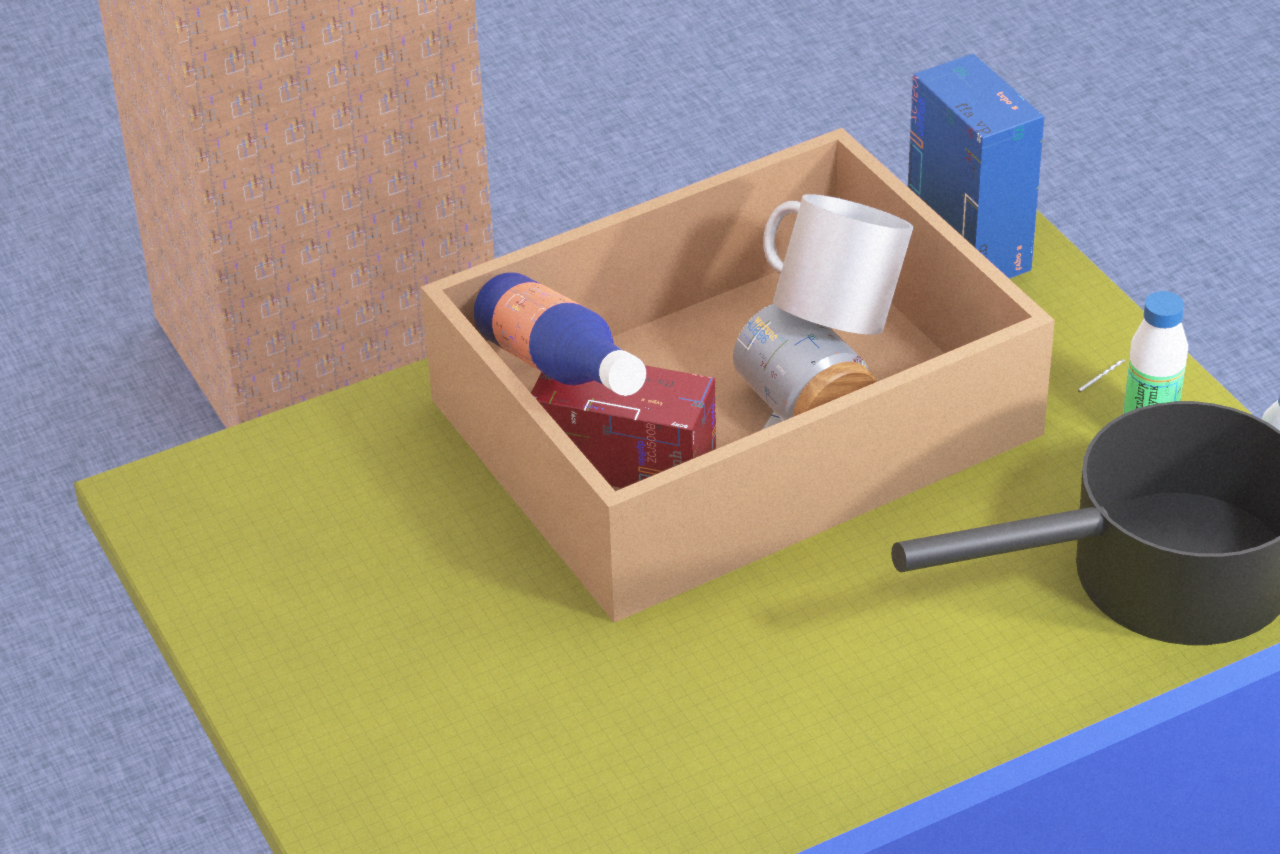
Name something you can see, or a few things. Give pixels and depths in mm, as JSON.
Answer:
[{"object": "box", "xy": [977, 158], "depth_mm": 2366}, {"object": "bottle", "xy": [554, 334], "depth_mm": 2179}]

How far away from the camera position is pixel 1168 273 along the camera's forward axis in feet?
12.934

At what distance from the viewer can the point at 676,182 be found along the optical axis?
13.528 ft

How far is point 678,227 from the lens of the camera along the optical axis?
2.385 meters

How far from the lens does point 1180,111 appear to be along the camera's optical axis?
4.221 meters

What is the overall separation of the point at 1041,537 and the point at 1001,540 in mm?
34

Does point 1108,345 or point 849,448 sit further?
point 1108,345

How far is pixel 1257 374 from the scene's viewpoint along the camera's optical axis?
12.407ft

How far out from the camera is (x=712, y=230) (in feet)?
7.900

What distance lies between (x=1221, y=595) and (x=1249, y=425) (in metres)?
0.157

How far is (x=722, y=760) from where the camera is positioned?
207.0 cm

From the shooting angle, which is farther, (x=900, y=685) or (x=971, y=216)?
(x=971, y=216)

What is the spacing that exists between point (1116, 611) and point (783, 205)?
1.417 feet

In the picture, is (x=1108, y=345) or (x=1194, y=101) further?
(x=1194, y=101)

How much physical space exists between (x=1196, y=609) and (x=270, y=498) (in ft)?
2.385

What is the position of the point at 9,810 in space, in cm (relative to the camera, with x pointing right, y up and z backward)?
(-71.7, -43.6, -327.7)

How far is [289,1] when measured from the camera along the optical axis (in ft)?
10.883

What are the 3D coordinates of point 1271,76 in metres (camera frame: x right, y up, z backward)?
(0.938, 0.521, -4.280)
